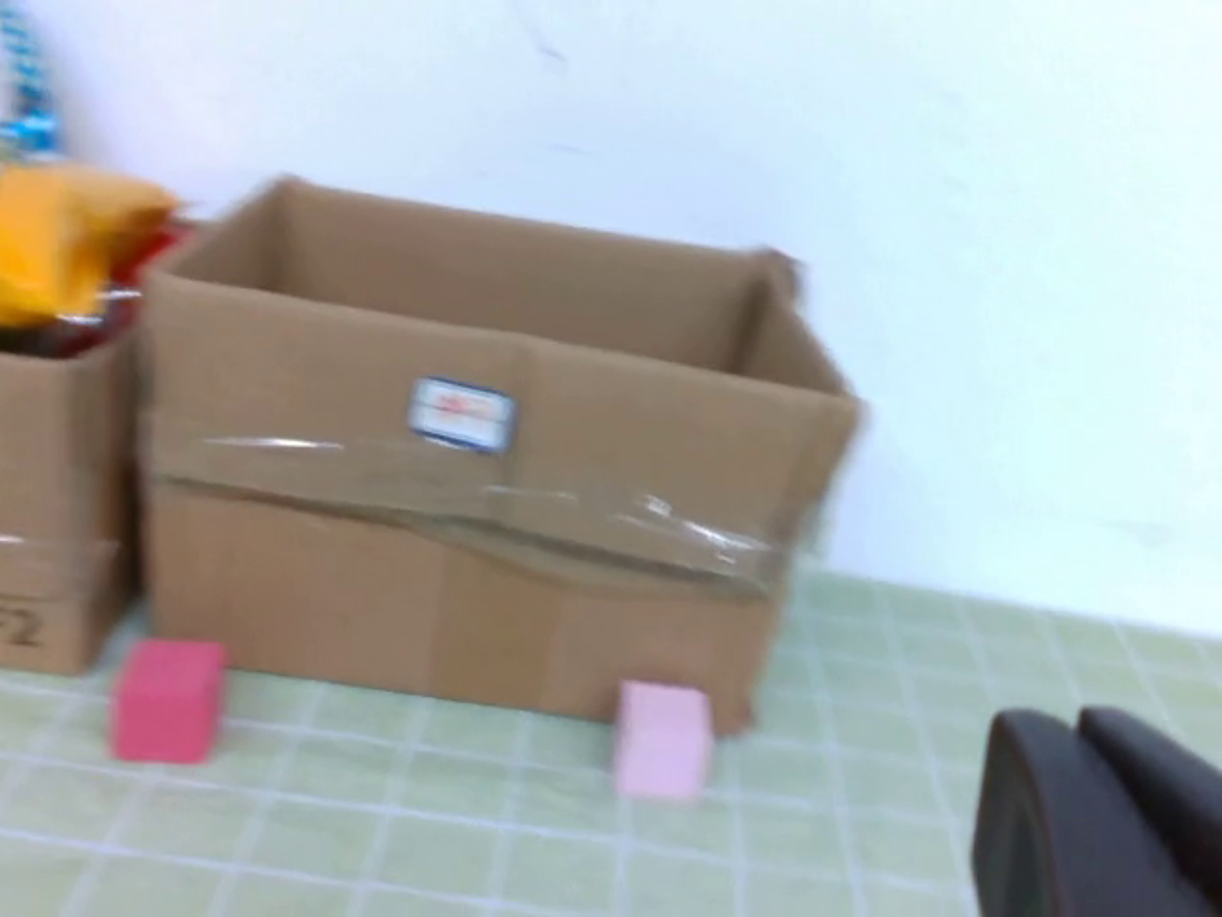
Q1. The pink cube @ (x=663, y=736) width?
A1. 0.041 m.

Q2. What distance separates the pink cube @ (x=663, y=736) from the camera?
A2. 0.506 m.

Q3. What is the Euclidean distance between the pink cube @ (x=663, y=736) and the taped cardboard box @ (x=487, y=486)?
A3. 0.134 m.

Q4. From where this photo was taken, how far away is the taped cardboard box @ (x=487, y=486)?
A4. 0.483 m.

